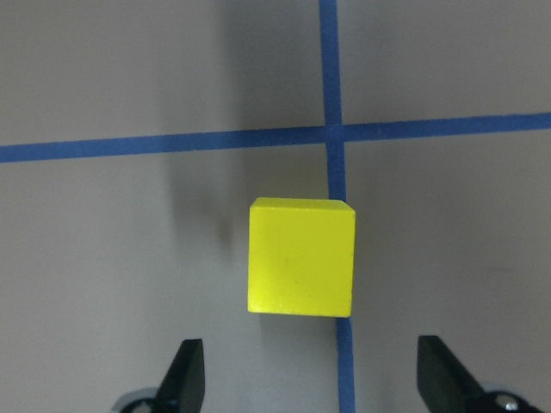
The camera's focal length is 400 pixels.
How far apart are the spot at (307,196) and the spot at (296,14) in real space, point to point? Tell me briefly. 10.2 cm
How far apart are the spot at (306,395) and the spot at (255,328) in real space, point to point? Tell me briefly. 5.3 cm
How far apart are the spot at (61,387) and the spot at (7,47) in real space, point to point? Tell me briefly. 20.4 cm
